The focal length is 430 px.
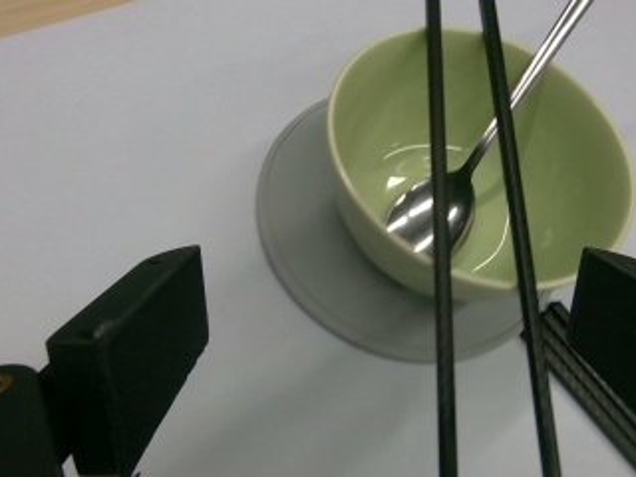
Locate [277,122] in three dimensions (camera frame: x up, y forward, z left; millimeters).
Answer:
(64, 241, 22)

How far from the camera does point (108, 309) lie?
0.069 metres

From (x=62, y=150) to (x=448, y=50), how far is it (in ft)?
0.628

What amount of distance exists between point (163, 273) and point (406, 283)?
0.366 ft

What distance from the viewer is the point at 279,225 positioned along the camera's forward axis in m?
0.207

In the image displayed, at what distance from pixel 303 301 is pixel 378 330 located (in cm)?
3.6

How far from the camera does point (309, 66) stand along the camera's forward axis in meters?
0.262

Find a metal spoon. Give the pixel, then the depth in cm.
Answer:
(460, 209), 18.2 cm

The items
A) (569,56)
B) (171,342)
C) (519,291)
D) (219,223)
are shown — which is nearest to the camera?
(171,342)

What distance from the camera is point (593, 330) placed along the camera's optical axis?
8.6 centimetres

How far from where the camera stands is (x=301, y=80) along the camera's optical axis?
25.6cm

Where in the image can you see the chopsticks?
(440,299)

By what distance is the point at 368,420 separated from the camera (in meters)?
0.175

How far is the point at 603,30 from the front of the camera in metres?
0.309

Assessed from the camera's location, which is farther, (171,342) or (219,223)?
(219,223)

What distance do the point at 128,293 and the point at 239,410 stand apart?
0.383ft

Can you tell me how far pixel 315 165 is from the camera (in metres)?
0.224

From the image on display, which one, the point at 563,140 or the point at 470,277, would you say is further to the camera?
the point at 563,140

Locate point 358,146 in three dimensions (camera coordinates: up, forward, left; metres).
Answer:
(0.042, 0.196, -0.019)
